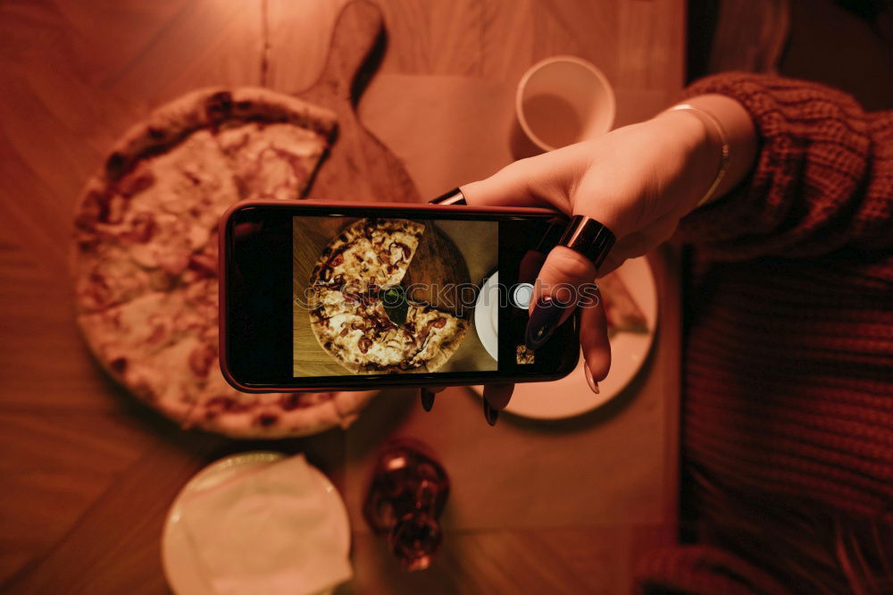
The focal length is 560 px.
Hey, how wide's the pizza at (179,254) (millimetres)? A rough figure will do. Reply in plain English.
roughly 284 mm

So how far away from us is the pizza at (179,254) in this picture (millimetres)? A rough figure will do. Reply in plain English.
Depth: 484 mm.

